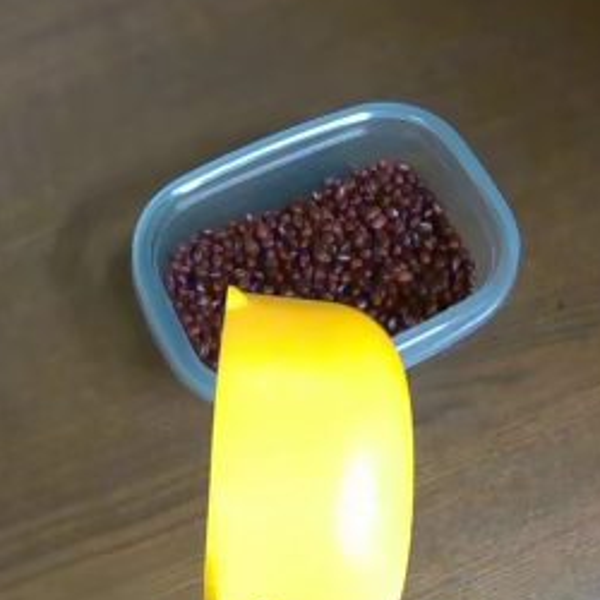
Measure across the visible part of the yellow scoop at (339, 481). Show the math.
True span ≈ 2.5 cm
Edges: (213, 475), (412, 486)
Span in pixels = √((412 - 213)² + (486 - 475)²) = 199 px
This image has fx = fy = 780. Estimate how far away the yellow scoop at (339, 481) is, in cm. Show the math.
Distance from the camera = focal length × true span / span in pixels = 780 × 2.5 / 199 = 9.8 cm
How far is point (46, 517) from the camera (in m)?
0.376
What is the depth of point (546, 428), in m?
0.379
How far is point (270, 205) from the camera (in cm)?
38.0
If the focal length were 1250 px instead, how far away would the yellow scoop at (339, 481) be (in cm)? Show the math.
Distance from the camera = focal length × true span / span in pixels = 1250 × 2.5 / 199 = 15.7 cm
